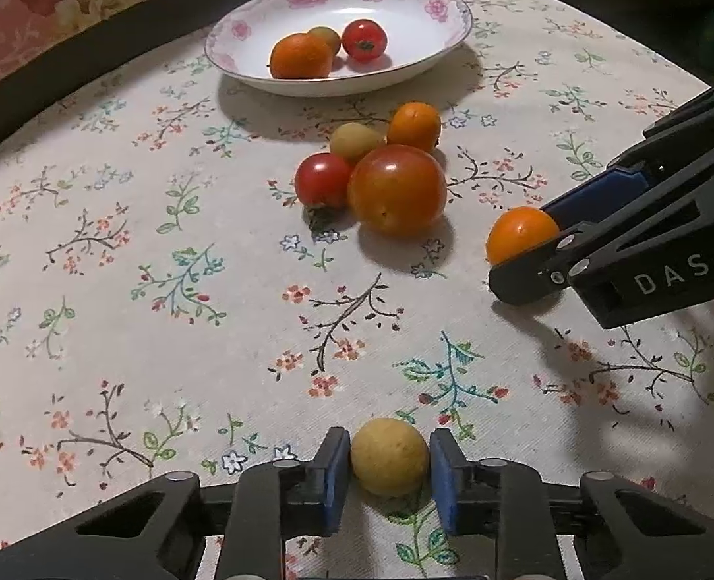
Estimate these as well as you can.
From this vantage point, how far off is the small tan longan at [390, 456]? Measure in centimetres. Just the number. 13.7
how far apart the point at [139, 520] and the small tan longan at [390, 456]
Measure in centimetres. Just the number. 7.8
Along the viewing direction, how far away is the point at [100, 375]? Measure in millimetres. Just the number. 188
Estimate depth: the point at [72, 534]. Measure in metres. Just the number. 0.063
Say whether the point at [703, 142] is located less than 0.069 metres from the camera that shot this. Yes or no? no
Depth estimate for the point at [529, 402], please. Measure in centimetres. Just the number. 16.7
